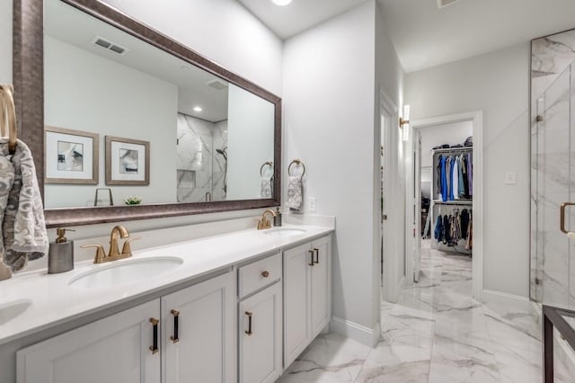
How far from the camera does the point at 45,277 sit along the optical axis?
0.94 metres

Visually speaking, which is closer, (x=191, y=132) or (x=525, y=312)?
(x=191, y=132)

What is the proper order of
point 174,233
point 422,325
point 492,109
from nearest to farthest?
point 174,233, point 422,325, point 492,109

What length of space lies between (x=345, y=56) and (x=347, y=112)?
0.47 metres

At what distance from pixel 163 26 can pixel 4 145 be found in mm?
1142

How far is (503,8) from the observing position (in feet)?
6.80

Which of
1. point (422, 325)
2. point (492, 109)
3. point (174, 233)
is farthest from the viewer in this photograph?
point (492, 109)

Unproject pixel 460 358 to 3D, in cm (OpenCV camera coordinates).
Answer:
(122, 117, 176)

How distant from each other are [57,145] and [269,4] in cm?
177

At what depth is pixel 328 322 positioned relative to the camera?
6.57ft

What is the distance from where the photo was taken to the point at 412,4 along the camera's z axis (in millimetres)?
2004

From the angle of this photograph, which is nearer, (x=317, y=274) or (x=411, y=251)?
(x=317, y=274)

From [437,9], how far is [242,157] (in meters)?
2.03

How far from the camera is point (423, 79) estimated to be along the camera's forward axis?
3086 mm

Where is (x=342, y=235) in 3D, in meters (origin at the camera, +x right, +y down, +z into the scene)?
(0.45, 0.35, 2.03)

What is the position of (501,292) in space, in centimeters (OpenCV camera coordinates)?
(225, 106, 262)

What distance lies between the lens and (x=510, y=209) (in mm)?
2598

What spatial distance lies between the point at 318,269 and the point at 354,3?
2.08 meters

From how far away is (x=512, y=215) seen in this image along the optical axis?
2588mm

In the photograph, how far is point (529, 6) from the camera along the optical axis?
80.7 inches

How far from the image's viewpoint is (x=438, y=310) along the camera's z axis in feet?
8.00

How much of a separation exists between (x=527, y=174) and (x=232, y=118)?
293 cm

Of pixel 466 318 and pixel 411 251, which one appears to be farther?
pixel 411 251
